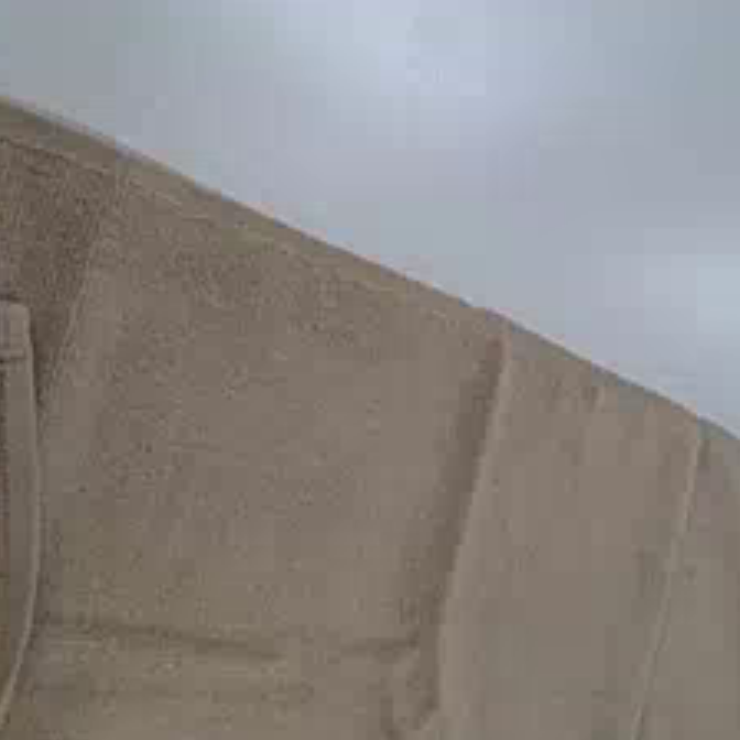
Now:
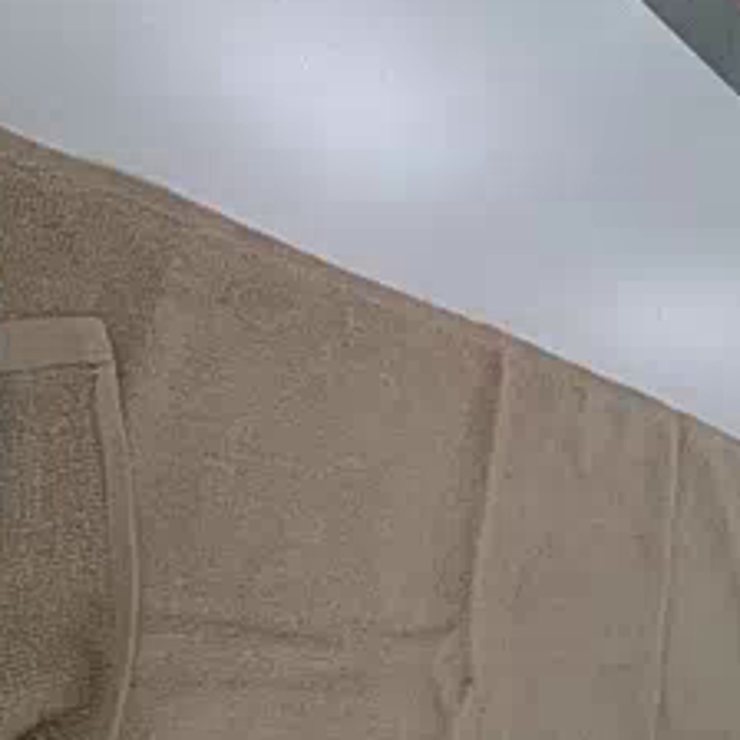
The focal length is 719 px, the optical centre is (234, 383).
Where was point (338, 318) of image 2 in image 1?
[310, 299]
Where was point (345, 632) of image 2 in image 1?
[288, 644]
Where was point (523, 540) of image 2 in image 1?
[506, 553]
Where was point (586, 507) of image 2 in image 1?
[583, 521]
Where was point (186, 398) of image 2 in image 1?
[115, 381]
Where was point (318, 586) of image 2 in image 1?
[261, 593]
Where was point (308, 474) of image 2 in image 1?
[259, 471]
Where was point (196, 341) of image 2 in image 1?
[132, 317]
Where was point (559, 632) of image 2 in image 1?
[538, 653]
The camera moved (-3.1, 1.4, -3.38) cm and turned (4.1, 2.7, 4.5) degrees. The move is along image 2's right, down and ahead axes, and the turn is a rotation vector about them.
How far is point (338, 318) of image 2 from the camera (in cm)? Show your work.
Same point in image 1: (310, 299)
Lens distortion: small
Corrected for the turn = (310, 299) rotated by (-4.1, -2.7, -4.5) degrees = (271, 347)
Parallax in x = 271 - 338 = -67 px
Pixels from centre = 271 - 234 = 37 px
Depth = (focal length * move right - pixels from centre * move ahead) / parallax = (719 * (-3.1) - 37 * (-3.38)) / (-67) = (-2228.9 - (-125.06)) / (-67) = -2103.84 / (-67) = 31.4 cm
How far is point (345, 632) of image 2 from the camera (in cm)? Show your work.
Same point in image 1: (288, 644)
Lens distortion: small
Corrected for the turn = (288, 644) rotated by (-4.1, -2.7, -4.5) degrees = (278, 699)
Parallax in x = 278 - 345 = -67 px
Pixels from centre = 278 - 234 = 44 px
Depth = (focal length * move right - pixels from centre * move ahead) / parallax = (719 * (-3.1) - 44 * (-3.38)) / (-67) = (-2228.9 - (-148.72)) / (-67) = -2080.18 / (-67) = 31.0 cm
